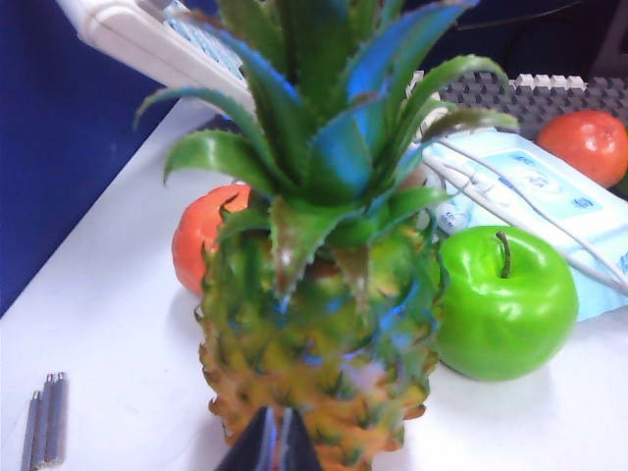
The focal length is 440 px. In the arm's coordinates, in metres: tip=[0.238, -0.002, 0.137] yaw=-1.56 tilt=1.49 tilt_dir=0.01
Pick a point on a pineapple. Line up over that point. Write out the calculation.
Pineapple: at (318, 323)
Going straight down, the gripper lands: below the image
Gap right in the image ≈ 0.008 m
Gap up in the image ≈ 0.037 m
Image right, in the arm's axes = (cos(yaw), sin(yaw)) = (cos(-1.56), sin(-1.56)) = (0.011, -1.000)
Image up, in the arm's axes = (-sin(yaw), cos(yaw)) = (1.000, 0.011)
Move = gap right * image right + gap up * image up = 0.008 * (0.011, -1.000) + 0.037 * (1.000, 0.011) = (0.037, -0.008) m
New position = tip + move = (0.238, -0.002) + (0.037, -0.008) = (0.275, -0.010) m
Distance to move = sqrt(0.037^2 + (-0.008)^2) = 0.038 m
Already lined up (within 0.02 m)? 0.038 >= 0.02, so no
